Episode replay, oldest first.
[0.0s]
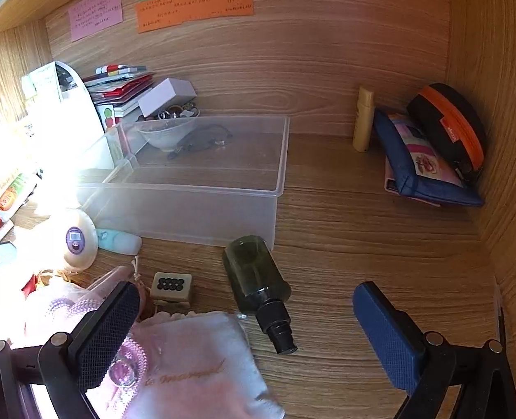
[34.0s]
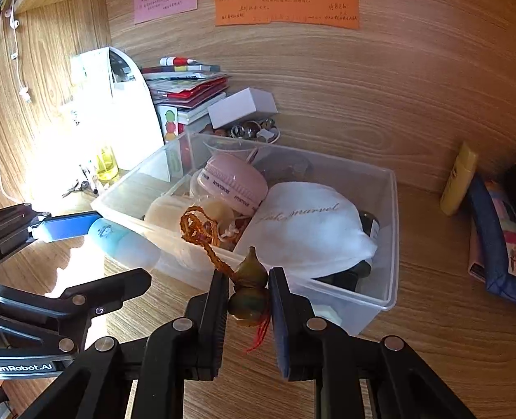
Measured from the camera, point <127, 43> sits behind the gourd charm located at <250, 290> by 27 centimeters.
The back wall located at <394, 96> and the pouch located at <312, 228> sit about 23 centimeters from each other.
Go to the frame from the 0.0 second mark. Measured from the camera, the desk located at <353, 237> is 24 centimeters away.
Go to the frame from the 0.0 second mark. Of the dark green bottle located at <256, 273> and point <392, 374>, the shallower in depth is point <392, 374>.
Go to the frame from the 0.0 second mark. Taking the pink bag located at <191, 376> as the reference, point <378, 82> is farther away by 22 centimeters.
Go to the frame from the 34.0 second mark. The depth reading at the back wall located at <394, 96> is 28 centimeters.
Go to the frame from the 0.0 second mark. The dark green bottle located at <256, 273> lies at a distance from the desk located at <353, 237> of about 12 centimeters.
